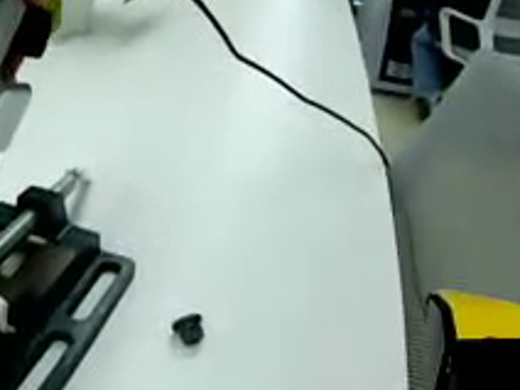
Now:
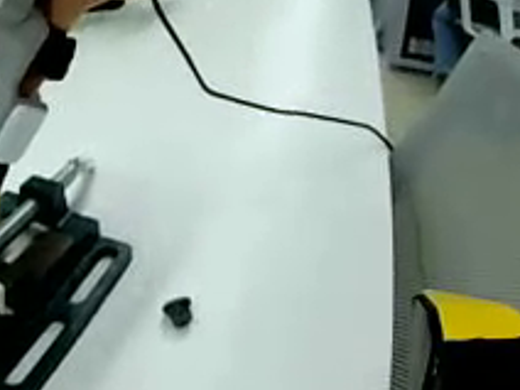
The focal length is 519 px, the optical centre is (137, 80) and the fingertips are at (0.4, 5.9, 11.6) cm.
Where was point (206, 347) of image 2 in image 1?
[215, 364]
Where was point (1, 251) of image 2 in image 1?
out of view
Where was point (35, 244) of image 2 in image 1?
[34, 257]
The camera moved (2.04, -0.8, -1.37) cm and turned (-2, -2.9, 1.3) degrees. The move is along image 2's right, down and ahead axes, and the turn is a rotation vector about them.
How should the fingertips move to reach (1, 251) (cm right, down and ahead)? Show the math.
Match in image 1: out of view, so can't triangulate
Depth by eye ≈ 30.6 cm
Right of the camera ≈ -8.6 cm
Down from the camera ≈ 10.8 cm
Offset = (right, down, depth) − fingertips = (-8.6, 10.8, 30.6) − (0.4, 5.9, 11.6) = (-9.0, 4.9, 19.0) cm
Would closing now pinch that exact spot? no
